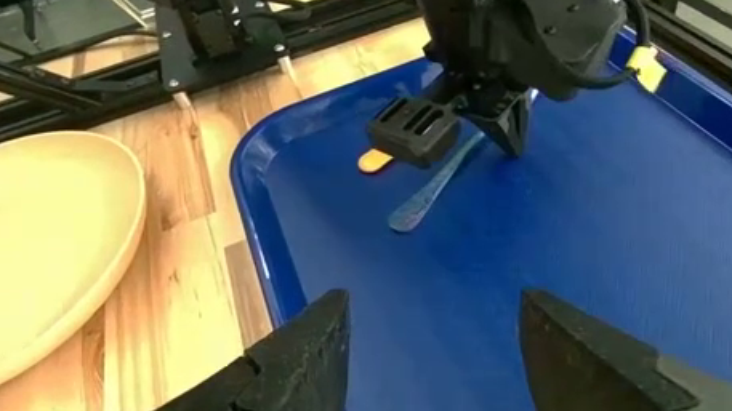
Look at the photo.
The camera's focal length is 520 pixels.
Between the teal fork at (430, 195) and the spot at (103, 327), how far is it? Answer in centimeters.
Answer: 24 cm.
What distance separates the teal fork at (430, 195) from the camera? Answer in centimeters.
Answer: 37 cm.
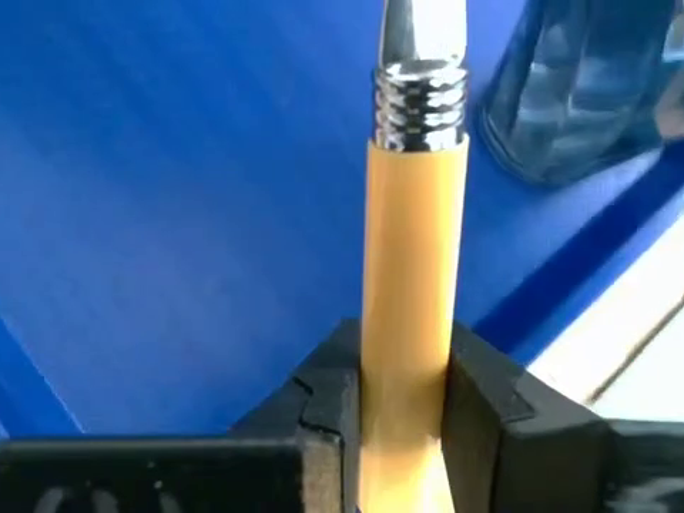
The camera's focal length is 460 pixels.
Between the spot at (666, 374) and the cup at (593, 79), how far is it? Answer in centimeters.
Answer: 13 cm.
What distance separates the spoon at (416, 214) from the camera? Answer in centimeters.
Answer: 7 cm.
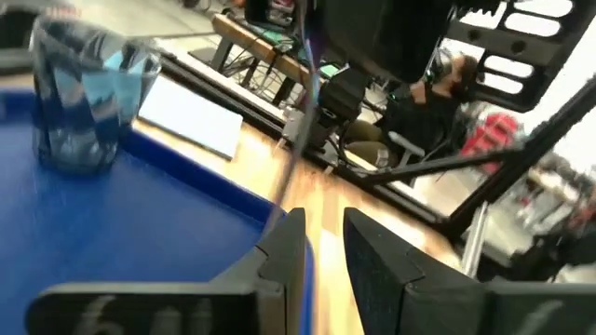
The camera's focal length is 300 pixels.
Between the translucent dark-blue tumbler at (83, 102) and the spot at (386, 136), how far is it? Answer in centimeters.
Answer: 189 cm.
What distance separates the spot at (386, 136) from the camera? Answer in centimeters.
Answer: 197 cm.
